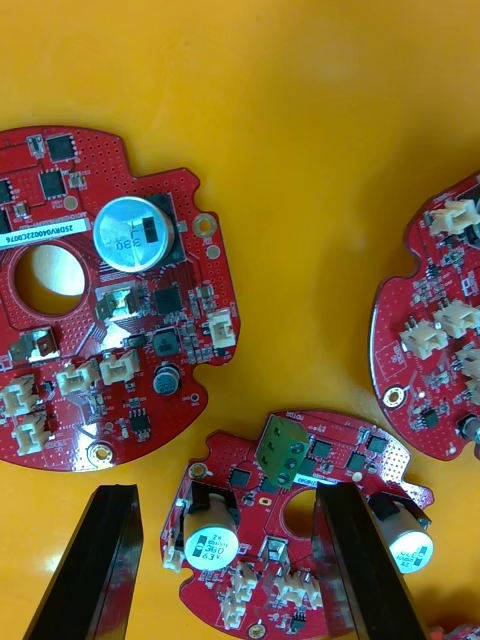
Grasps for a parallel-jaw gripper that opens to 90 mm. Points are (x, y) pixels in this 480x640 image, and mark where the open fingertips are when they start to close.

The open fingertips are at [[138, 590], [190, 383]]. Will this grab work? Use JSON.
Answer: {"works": false, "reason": "slips"}

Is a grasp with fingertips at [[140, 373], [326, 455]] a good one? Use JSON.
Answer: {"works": false, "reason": "misses"}

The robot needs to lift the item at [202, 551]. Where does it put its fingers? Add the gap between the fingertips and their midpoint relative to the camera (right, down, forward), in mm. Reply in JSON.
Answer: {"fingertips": [[137, 491], [275, 543]], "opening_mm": 49, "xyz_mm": [-7, 66, 123]}

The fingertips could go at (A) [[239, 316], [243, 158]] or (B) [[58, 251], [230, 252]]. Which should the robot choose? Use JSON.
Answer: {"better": "B", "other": "misses"}

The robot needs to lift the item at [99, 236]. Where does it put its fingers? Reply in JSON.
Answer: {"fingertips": [[144, 155], [145, 314]]}

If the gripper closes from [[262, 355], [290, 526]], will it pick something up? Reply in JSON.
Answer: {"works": true}

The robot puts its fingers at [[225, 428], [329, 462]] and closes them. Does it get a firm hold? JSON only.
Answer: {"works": true}

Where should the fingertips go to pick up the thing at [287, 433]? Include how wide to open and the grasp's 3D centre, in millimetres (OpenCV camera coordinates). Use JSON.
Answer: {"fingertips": [[232, 430], [323, 459]], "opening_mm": 32, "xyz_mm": [15, 42, 122]}

